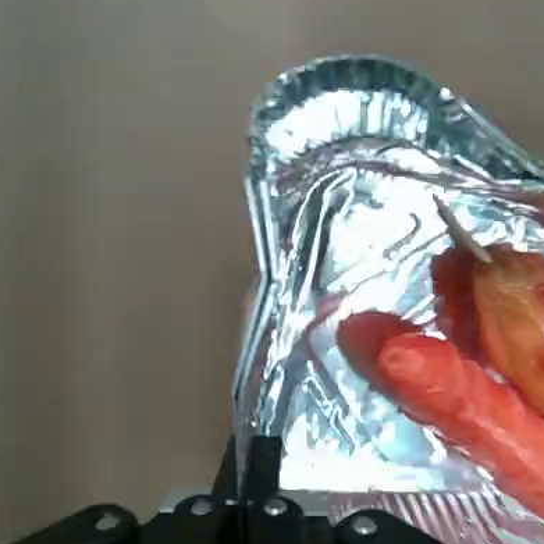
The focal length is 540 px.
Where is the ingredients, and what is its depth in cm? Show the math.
Position in the image: (487, 381)
Opposite edges: (466, 455), (516, 394)
Apparent size = sqrt((516 - 466)^2 + (455 - 394)^2) = 79 px
Real size: about 2.4 cm
Depth = focal length * real size / apparent size = 540 * 2.4 / 79 = 16.4 cm
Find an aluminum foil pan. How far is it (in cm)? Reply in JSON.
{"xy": [354, 131], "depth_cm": 16.6}
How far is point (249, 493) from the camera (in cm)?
11.9
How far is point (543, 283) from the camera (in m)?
0.165
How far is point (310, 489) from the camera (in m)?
0.162
